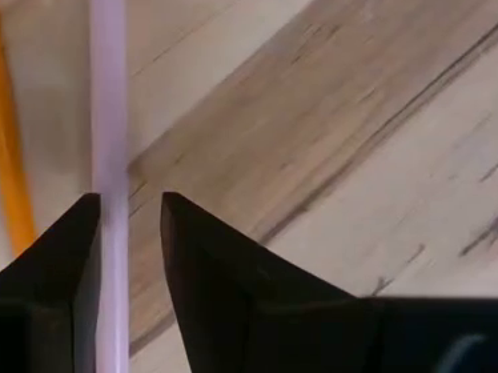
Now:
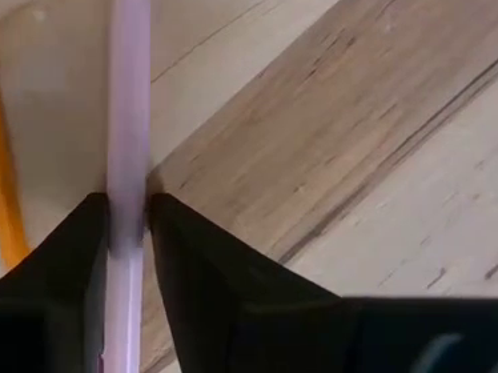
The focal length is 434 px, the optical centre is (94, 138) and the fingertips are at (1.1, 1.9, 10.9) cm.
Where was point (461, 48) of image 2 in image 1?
[438, 37]
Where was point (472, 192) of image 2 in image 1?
[449, 171]
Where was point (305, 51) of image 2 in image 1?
[290, 38]
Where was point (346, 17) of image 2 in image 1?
[329, 8]
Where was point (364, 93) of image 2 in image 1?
[346, 78]
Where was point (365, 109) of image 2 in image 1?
[348, 93]
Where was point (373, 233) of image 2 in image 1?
[356, 210]
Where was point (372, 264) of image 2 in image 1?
[354, 241]
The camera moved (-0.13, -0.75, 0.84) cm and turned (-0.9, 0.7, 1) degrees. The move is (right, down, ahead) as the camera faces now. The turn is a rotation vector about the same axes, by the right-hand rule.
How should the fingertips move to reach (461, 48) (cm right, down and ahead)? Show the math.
Same point in image 1: (438, 37)
Lens distortion: small
Corrected for the turn = (438, 37) rotated by (0.9, -0.7, -1) degrees = (429, 25)
Shift in x = 429 − 461 = -32 px
Pixels from centre = 429 − 94 = 335 px
Depth = (focal length × move right − pixels from centre × move ahead) ÷ shift = (434 × (-0.13) − 335 × 0.84) ÷ (-32) = (-56.42 − 281.4) ÷ (-32) = -337.82 ÷ (-32) = 10.6 cm
Right of the camera = (x − centre x) × depth ÷ focal length = (461 − 94) × 10.6 ÷ 434 = 9.0 cm
Down from the camera = (y − centre y) × depth ÷ focal length = (48 − 138) × 10.6 ÷ 434 = -2.2 cm
Offset = (right, down, depth) − fingertips = (9.0, -2.2, 10.6) − (1.1, 1.9, 10.9) = (7.9, -4.1, -0.3) cm
If I closed now, would that point be between the fingertips? no
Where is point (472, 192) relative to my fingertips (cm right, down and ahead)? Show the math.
Same point in image 1: (449, 171)
Lens distortion: small
Corrected for the turn = (449, 171) rotated by (0.9, -0.7, -1) degrees = (440, 158)
Shift in y = 158 − 192 = -34 px
Pixels from centre = 158 − 138 = 20 px
Depth = (focal length × move down − pixels from centre × move ahead) ÷ shift = (434 × (-0.75) − 20 × 0.84) ÷ (-34) = (-325.5 − 16.8) ÷ (-34) = -342.3 ÷ (-34) = 10.1 cm
Right of the camera = (x − centre x) × depth ÷ focal length = (472 − 94) × 10.1 ÷ 434 = 8.8 cm
Down from the camera = (y − centre y) × depth ÷ focal length = (192 − 138) × 10.1 ÷ 434 = 1.3 cm
Offset = (right, down, depth) − fingertips = (8.8, 1.3, 10.1) − (1.1, 1.9, 10.9) = (7.7, -0.6, -0.8) cm
If I closed now, would that point be between the fingertips? no
